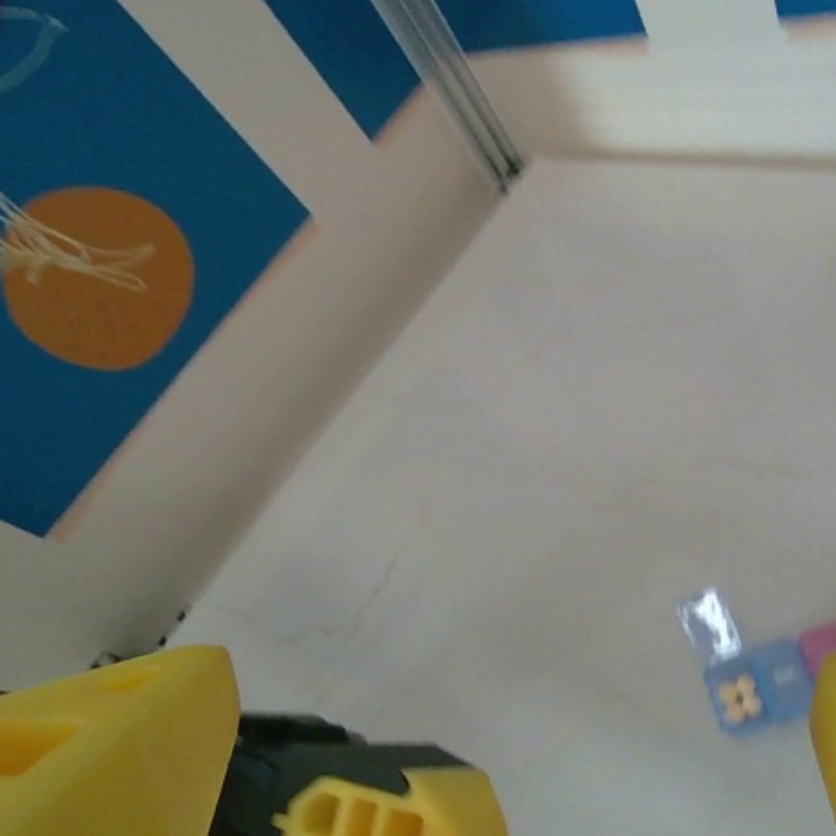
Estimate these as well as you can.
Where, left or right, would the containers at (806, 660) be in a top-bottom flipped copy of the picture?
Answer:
right
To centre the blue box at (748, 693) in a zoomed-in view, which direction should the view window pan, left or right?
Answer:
right
